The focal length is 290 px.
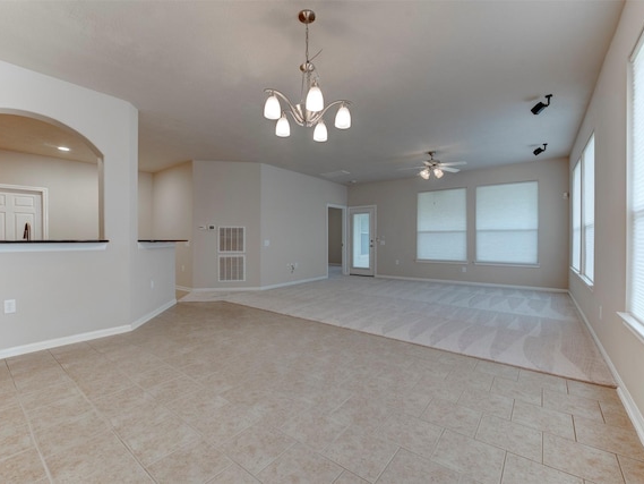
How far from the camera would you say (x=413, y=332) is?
138 inches

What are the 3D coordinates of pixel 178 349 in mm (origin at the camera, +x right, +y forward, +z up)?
(-1462, 2932, -1090)

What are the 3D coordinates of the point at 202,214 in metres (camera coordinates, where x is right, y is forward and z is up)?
(-2.52, 6.07, 0.57)

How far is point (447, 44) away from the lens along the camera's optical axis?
2500 mm

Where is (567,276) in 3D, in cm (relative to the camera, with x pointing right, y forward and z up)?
(496, 612, -69)

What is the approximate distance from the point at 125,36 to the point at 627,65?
3.75 metres

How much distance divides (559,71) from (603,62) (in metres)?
0.31

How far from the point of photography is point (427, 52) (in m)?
2.60

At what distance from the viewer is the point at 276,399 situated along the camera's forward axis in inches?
81.0

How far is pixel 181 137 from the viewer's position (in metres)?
4.70

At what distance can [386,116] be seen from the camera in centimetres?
393

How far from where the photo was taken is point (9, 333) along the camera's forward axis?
2704 mm

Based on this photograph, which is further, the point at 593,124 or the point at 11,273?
the point at 593,124

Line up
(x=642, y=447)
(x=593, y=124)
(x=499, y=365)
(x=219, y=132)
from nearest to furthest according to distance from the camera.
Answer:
(x=642, y=447), (x=499, y=365), (x=593, y=124), (x=219, y=132)

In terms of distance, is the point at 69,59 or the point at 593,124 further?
the point at 593,124

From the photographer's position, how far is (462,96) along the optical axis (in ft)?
11.3

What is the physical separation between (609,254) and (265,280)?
17.7 feet

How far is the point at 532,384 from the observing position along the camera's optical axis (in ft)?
7.60

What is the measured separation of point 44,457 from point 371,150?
5378 millimetres

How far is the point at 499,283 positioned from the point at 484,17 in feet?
19.6

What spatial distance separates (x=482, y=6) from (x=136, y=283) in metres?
4.39

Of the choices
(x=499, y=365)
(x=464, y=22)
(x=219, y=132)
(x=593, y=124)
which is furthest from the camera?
(x=219, y=132)

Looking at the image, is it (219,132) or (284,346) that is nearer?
(284,346)
